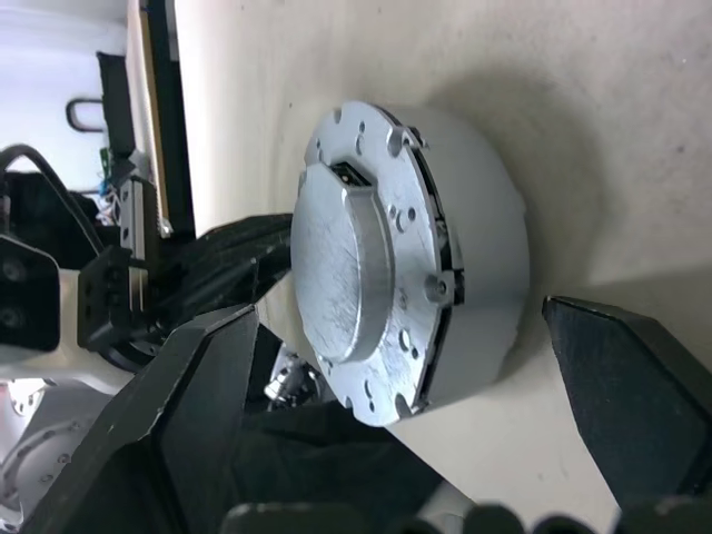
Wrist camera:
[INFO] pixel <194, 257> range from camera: 0.161 metres
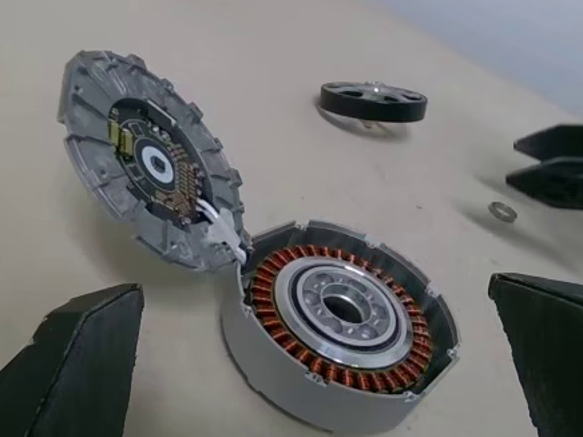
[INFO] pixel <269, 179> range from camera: 0.280 metres
